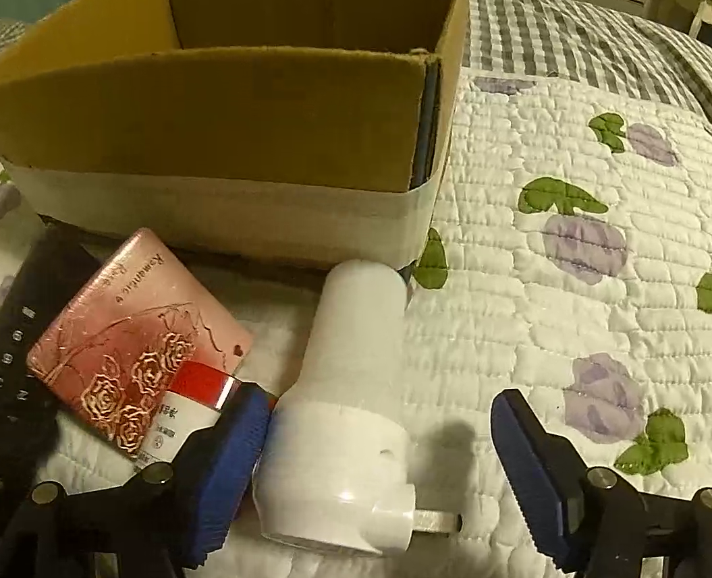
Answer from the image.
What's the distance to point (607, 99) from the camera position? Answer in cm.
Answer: 24.9
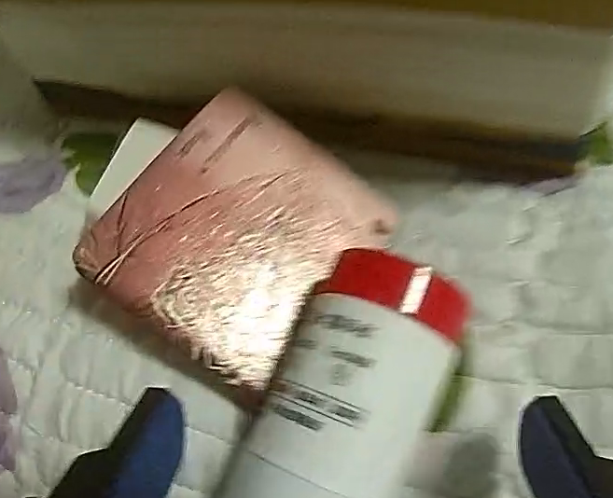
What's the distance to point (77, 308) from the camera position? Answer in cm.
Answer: 15.5
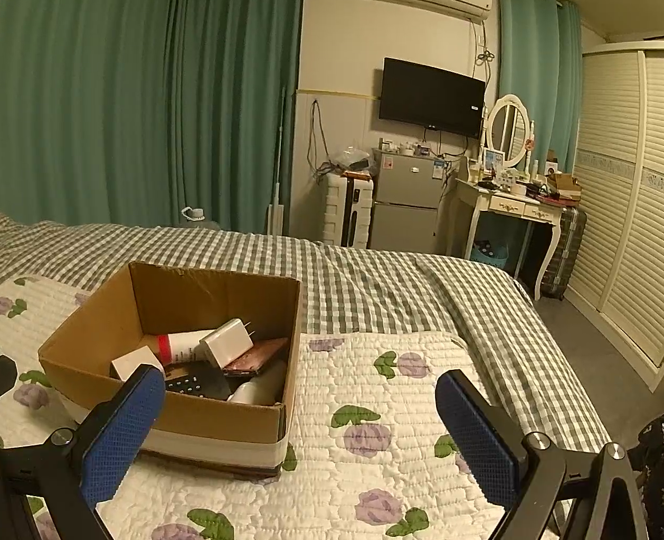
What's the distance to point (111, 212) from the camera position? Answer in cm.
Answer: 144.2
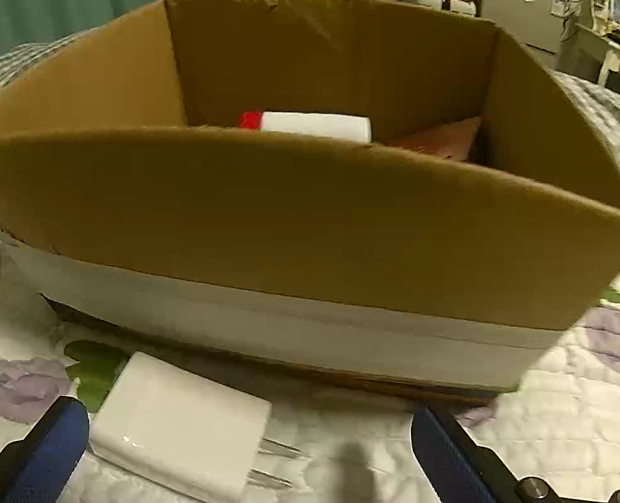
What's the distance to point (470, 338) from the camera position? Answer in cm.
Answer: 10.4
